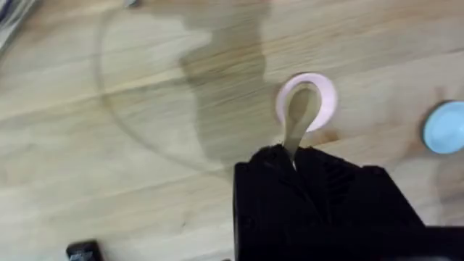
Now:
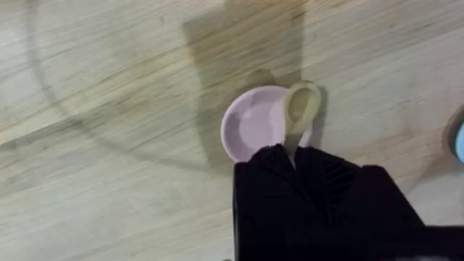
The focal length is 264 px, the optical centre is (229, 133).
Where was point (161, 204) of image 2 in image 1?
[224, 151]
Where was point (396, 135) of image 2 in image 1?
[386, 122]
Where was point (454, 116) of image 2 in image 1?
[423, 114]
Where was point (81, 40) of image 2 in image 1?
[207, 30]
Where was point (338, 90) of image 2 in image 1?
[351, 85]
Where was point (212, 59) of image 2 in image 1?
[280, 53]
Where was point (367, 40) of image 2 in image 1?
[371, 55]
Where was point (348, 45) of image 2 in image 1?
[360, 57]
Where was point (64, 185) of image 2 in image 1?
[164, 125]
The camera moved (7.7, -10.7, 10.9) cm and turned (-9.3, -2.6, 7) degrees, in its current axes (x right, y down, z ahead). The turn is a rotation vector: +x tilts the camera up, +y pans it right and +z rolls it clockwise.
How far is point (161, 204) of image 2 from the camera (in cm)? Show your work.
In image 1: (224, 151)
Lens distortion: small
Without the rotation = (224, 151) rotated by (9.3, 2.6, -7) degrees = (236, 108)
Parallax in y = 108 - 204 = -96 px
Pixels from centre = 108 - 133 = -25 px
Depth = (focal length * move down - pixels from centre * move ahead) / parallax = (264 * (-10.7) - (-25) * 10.9) / (-96) = (-2824.8 - (-272.5)) / (-96) = -2552.3 / (-96) = 26.6 cm
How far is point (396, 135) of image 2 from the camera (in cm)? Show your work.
In image 1: (386, 122)
Lens distortion: small
Without the rotation = (386, 122) rotated by (9.3, 2.6, -7) degrees = (402, 56)
Parallax in y = 56 - 135 = -79 px
Pixels from centre = 56 - 133 = -77 px
Depth = (focal length * move down - pixels from centre * move ahead) / parallax = (264 * (-10.7) - (-77) * 10.9) / (-79) = (-2824.8 - (-839.3)) / (-79) = -1985.5 / (-79) = 25.1 cm
